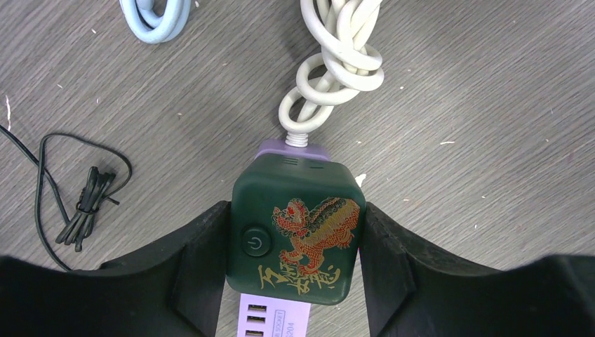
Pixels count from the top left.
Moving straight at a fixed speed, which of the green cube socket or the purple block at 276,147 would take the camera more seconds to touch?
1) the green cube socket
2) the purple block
2
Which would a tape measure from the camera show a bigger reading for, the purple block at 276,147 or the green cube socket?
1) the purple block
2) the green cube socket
1
